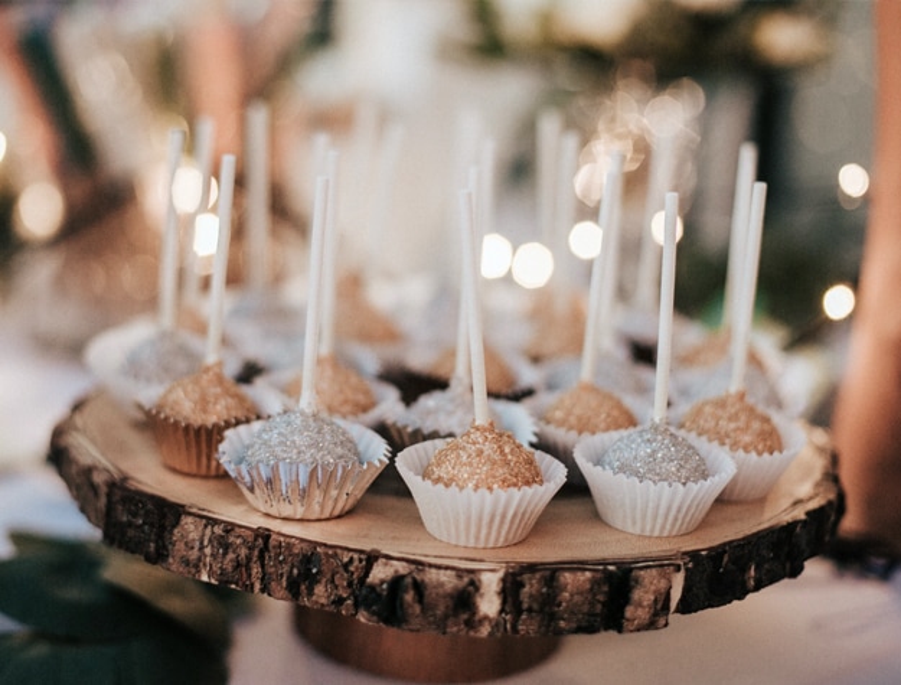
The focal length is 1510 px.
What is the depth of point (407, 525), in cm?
56.4
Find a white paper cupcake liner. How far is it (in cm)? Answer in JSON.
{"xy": [477, 504], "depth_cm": 53.3}
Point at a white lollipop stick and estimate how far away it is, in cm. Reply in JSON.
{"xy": [313, 294], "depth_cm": 55.2}
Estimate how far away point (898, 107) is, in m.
0.673
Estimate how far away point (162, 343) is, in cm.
67.0
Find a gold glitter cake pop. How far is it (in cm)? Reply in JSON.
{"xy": [483, 462], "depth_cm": 54.5}
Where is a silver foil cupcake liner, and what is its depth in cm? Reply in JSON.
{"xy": [303, 479], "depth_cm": 54.8}
